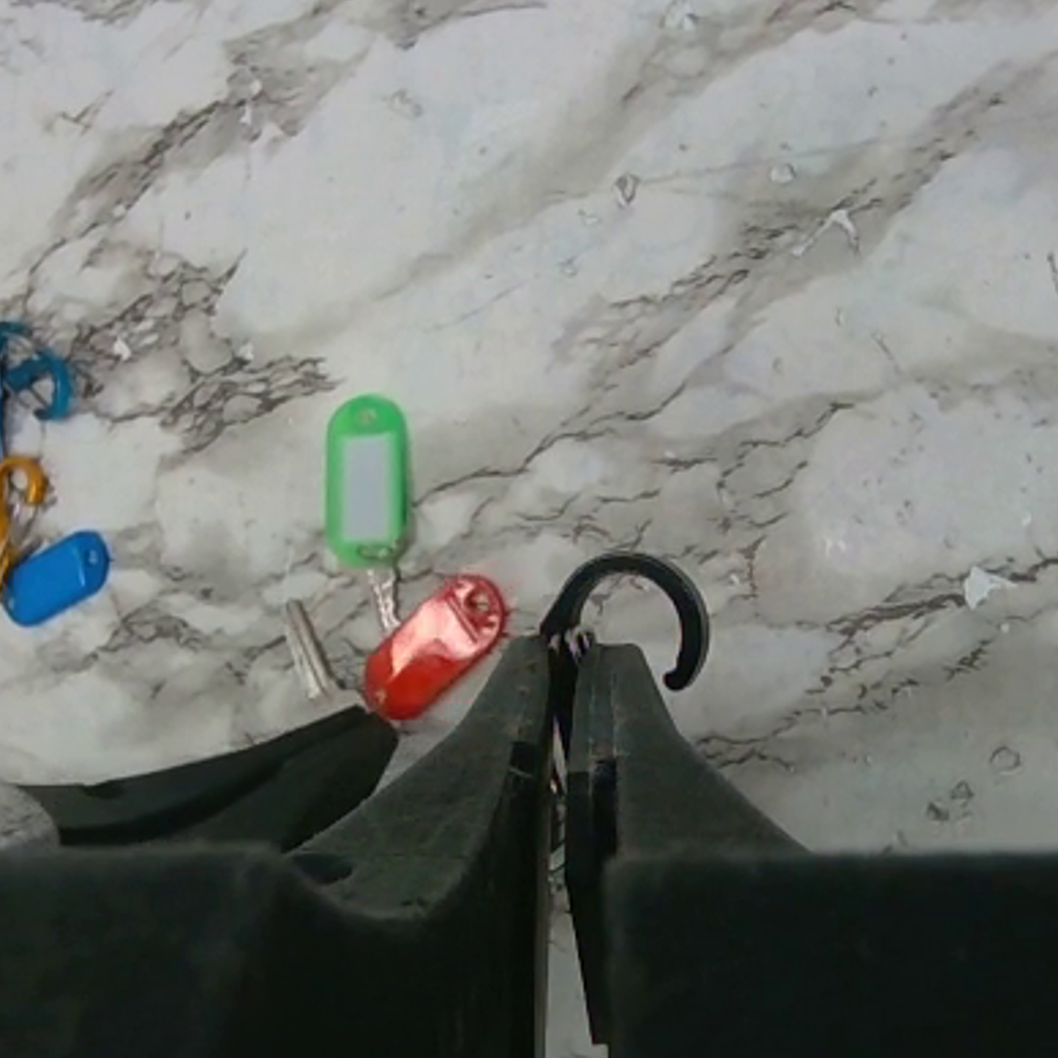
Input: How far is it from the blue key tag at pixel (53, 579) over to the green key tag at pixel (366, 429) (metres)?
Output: 0.137 m
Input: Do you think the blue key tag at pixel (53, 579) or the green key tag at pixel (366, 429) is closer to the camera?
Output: The green key tag
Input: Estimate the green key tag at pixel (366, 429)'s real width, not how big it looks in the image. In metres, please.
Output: 0.024 m
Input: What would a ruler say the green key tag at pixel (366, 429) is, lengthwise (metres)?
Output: 0.049 m
